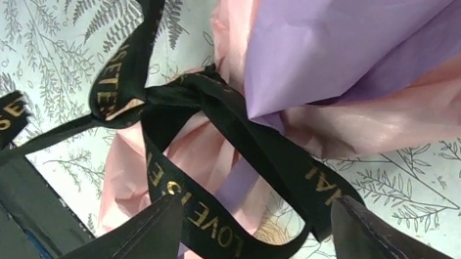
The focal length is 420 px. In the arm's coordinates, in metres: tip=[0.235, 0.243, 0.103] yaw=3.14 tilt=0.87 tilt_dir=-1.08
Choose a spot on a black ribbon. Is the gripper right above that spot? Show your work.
Black ribbon: at (304, 181)
Where the gripper would land: (294, 186)
Gap right in the picture ≈ 0.003 m
Gap up in the picture ≈ 0.001 m
Picture right, in the arm's axes = (cos(yaw), sin(yaw)) = (cos(3.14), sin(3.14)) = (-1.000, 0.002)
Picture up, in the arm's axes = (-sin(yaw), cos(yaw)) = (-0.002, -1.000)
Move = gap right × picture right + gap up × picture up = 0.003 × (-1.000, 0.002) + 0.001 × (-0.002, -1.000) = (-0.003, -0.001) m
Target = tip + move = (0.235, 0.243) + (-0.003, -0.001) = (0.232, 0.242) m
Length of the move = √((-0.003)² + (-0.001)²) = 0.003 m
Lined up (within 0.02 m)? 0.003 < 0.02, so yes
